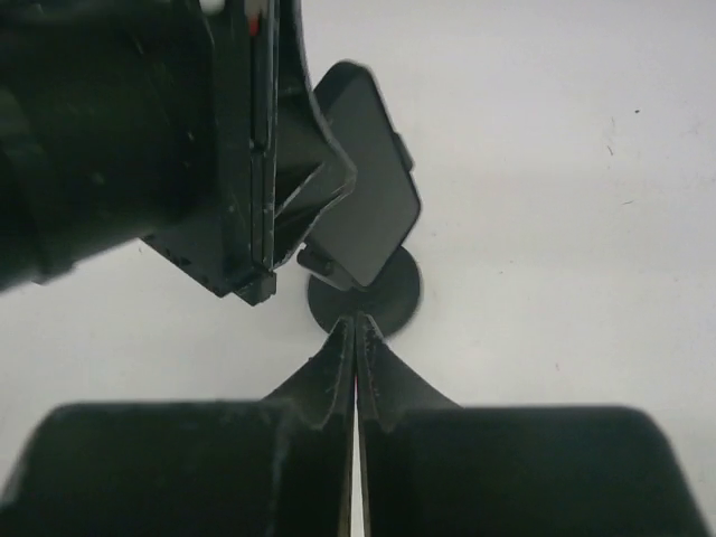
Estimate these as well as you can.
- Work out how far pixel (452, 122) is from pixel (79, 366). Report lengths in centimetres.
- 47.9 cm.
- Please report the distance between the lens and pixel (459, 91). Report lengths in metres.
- 0.537 m.
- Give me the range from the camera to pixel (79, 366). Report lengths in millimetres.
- 424 mm.
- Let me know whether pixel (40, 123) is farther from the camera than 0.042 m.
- Yes.
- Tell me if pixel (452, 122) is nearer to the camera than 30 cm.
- No.
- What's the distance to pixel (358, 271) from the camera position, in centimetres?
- 30.2 cm.
